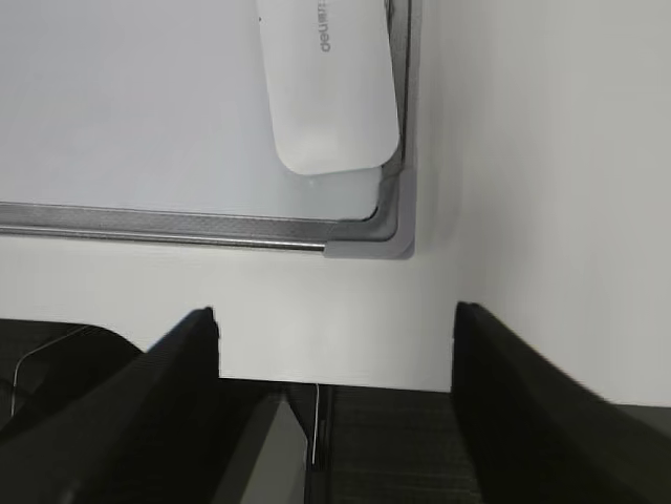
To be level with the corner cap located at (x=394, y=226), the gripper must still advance 0.147 meters.
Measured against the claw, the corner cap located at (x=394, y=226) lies right.
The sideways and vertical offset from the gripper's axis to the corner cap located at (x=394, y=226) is 0.035 meters to the right and 0.036 meters down.
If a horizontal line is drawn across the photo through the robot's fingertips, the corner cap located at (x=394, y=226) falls above it.
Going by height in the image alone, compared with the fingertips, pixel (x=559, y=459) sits lower.
